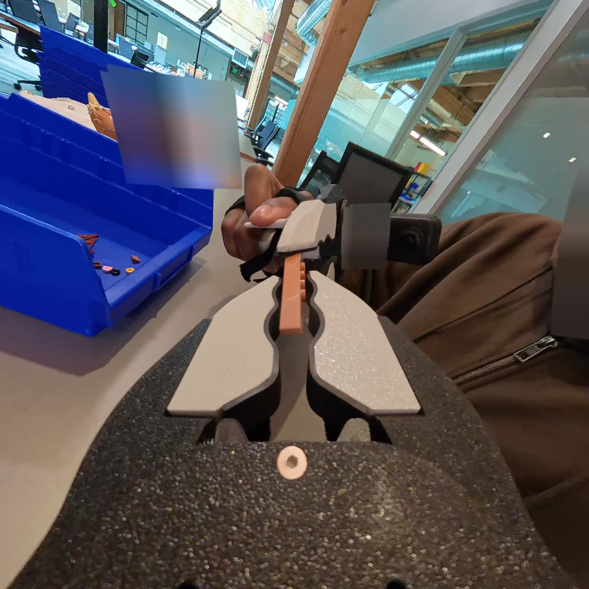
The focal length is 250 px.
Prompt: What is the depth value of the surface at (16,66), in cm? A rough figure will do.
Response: The depth is 313 cm.

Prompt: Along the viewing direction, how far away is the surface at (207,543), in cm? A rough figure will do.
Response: It's about 4 cm away.

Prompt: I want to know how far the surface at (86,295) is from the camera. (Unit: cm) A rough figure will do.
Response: 17 cm, roughly.

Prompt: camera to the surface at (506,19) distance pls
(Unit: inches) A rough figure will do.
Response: Around 75 in.

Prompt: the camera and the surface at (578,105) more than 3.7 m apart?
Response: no

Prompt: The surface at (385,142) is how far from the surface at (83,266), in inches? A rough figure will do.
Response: I'd say 148 in.

